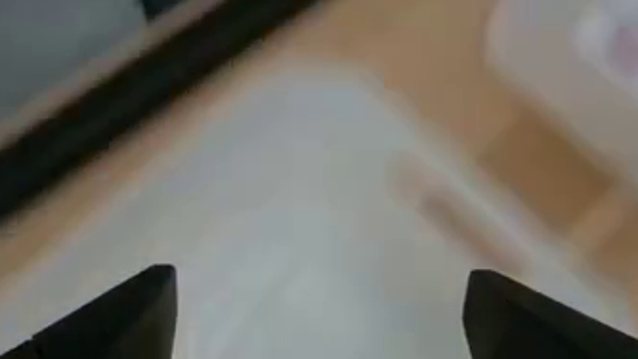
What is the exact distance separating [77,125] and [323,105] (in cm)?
10.3

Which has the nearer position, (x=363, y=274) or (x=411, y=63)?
(x=363, y=274)

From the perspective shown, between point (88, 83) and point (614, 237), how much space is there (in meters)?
0.228

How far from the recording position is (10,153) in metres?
0.239

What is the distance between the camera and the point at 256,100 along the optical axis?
0.265m

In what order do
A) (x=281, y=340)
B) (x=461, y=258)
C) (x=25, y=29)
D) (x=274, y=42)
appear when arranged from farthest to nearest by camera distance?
1. (x=25, y=29)
2. (x=274, y=42)
3. (x=461, y=258)
4. (x=281, y=340)

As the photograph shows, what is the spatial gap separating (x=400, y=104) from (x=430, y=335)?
0.325 ft

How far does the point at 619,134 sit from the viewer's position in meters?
0.260

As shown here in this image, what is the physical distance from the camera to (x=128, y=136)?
251mm

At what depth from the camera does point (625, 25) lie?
219 millimetres

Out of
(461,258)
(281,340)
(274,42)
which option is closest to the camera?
(281,340)

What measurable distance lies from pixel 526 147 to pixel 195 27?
15.2cm

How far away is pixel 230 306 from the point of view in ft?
0.760

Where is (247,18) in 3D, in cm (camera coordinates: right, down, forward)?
(-3.2, -7.1, 27.3)

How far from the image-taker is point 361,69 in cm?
27.8

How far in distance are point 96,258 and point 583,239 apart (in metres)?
0.196

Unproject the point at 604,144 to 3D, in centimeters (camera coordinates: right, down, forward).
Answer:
(11.9, -1.5, 27.1)

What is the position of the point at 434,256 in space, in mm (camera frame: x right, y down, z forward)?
(45, 31, 250)

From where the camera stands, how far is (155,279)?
0.096m

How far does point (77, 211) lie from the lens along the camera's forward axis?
0.777 feet

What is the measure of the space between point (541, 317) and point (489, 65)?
21.7 centimetres

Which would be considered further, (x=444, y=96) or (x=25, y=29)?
(x=25, y=29)
